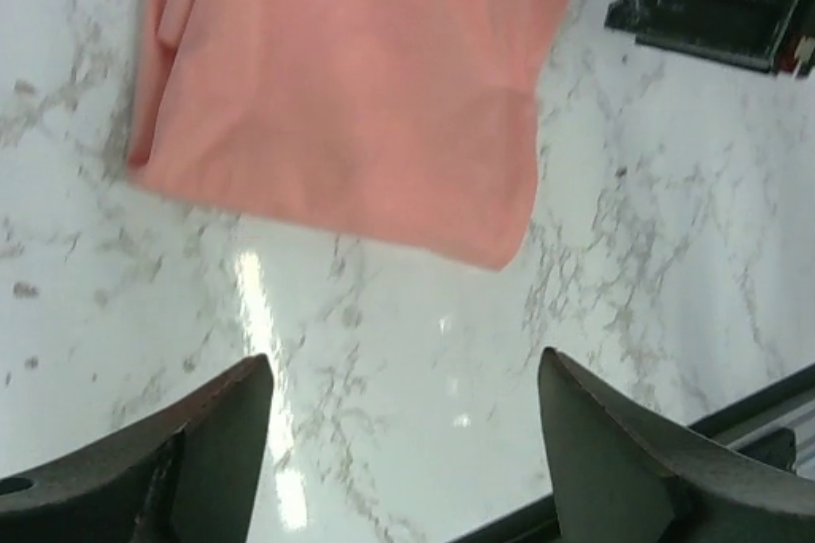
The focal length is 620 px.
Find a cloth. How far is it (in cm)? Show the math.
Pixel: (342, 57)
Edges: (145, 6), (533, 90)
Apparent size = sqrt((533 - 145)^2 + (90 - 6)^2) = 397 px
Actual size: about 22.7 cm
Distance from the camera = focal length * actual size / apparent size = 620 * 22.7 / 397 = 35.5 cm
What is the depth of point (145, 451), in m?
0.086
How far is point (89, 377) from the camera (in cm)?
29.7
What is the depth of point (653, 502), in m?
0.077
